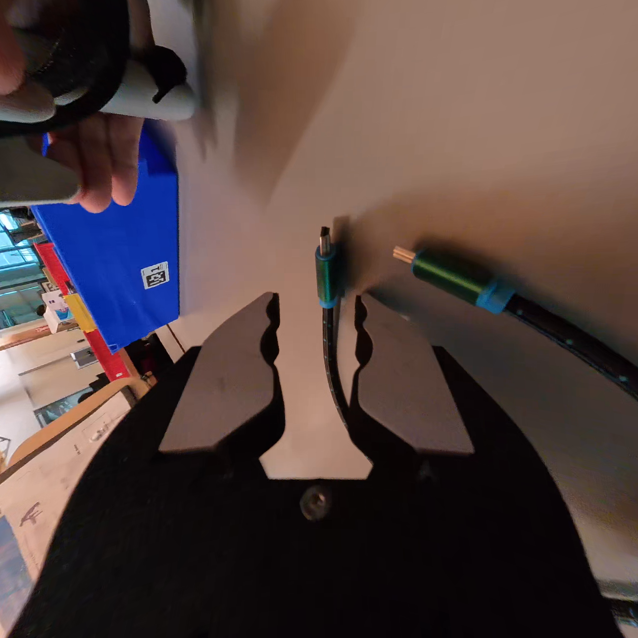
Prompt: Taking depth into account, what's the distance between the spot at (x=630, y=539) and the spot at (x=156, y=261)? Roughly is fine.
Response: ~16 inches.

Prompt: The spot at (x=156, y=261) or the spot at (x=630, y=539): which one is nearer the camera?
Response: The spot at (x=630, y=539).

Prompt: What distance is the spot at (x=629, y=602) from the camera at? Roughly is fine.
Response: ~4 inches.

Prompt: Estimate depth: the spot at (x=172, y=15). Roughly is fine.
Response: ~6 inches.

